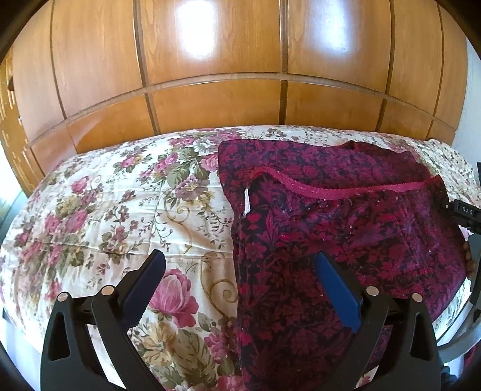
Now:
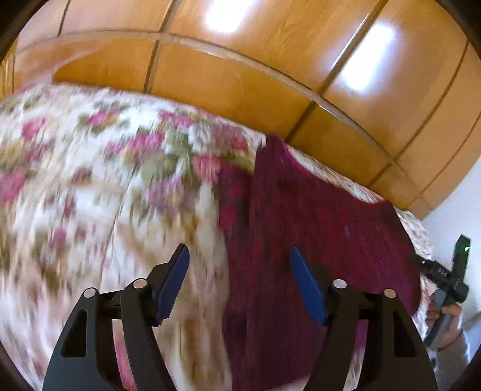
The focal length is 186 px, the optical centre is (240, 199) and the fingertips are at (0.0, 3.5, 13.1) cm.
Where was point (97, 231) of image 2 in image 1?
[145, 219]
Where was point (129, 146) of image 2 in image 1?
[155, 168]
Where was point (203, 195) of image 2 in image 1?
[212, 178]
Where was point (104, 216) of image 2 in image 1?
[148, 210]
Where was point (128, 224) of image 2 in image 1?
[164, 209]
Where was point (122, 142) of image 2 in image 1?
[150, 168]
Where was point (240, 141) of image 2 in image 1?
[234, 136]
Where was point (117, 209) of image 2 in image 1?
[156, 204]
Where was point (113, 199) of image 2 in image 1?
[152, 200]
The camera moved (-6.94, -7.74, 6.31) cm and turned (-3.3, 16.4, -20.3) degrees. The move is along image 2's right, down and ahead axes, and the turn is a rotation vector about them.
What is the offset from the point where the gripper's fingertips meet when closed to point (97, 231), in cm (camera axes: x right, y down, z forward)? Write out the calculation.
In image 1: (145, 219)
Lens distortion: too large to triangulate
Estimated depth ~ 13.7 cm
Right of the camera ~ -13.7 cm
Down from the camera ~ 3.0 cm
Offset = (right, down, depth) - fingertips = (-13.7, 3.0, 13.7) - (0.0, 3.5, 13.1) = (-13.7, -0.5, 0.6) cm
Is that point where the fingertips would close? no
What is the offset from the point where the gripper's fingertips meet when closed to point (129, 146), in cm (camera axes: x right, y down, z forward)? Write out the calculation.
In image 1: (155, 168)
Lens distortion: large, but it has little effect on this depth
With the camera's turn undone = (155, 168) rotated by (3.3, -16.4, 20.3) degrees = (101, 106)
Shift in y = 106 - 146 = -40 px
Pixels from centre = 106 - 199 = -93 px
Depth = (focal length * move down - pixels from centre * move ahead) / shift = (186 * (-7.74) - (-93) * 6.31) / (-40) = (-1439.64 - (-586.83)) / (-40) = -852.81 / (-40) = 21.3 cm
Right of the camera ~ -15.1 cm
Down from the camera ~ -7.3 cm
Offset = (right, down, depth) - fingertips = (-15.1, -7.3, 21.3) - (0.0, 3.5, 13.1) = (-15.1, -10.8, 8.2) cm
Is that point where the fingertips would close? no
